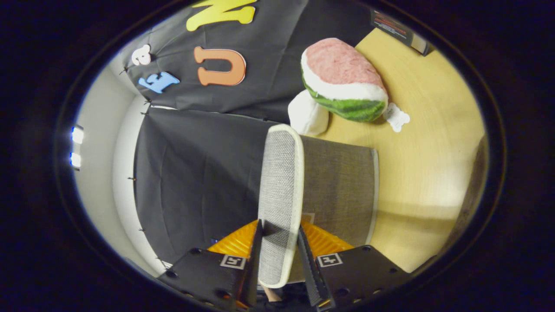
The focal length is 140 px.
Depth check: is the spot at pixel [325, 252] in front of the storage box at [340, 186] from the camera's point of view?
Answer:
Yes.
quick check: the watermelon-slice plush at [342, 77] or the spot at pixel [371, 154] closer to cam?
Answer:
The watermelon-slice plush at [342, 77].
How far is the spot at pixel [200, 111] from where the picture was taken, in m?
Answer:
0.98 meters.
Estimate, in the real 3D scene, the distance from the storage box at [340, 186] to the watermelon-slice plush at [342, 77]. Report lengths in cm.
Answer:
19 centimeters.
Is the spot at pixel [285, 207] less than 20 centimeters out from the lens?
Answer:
Yes.
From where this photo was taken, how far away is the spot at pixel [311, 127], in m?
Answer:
0.37 meters.
